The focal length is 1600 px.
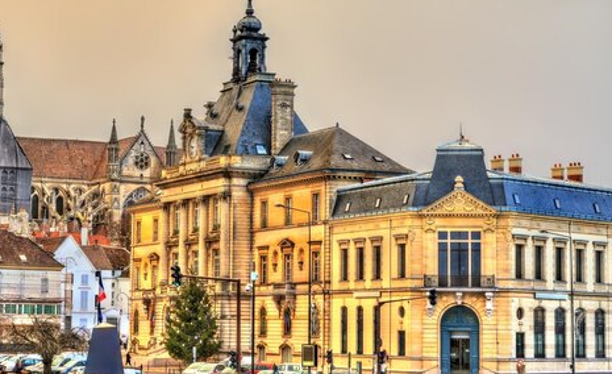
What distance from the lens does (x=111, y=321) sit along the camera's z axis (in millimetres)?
69873

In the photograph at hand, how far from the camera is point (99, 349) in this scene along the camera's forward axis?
6082 centimetres

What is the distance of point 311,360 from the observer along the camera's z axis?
225 feet

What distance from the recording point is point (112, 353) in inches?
2407
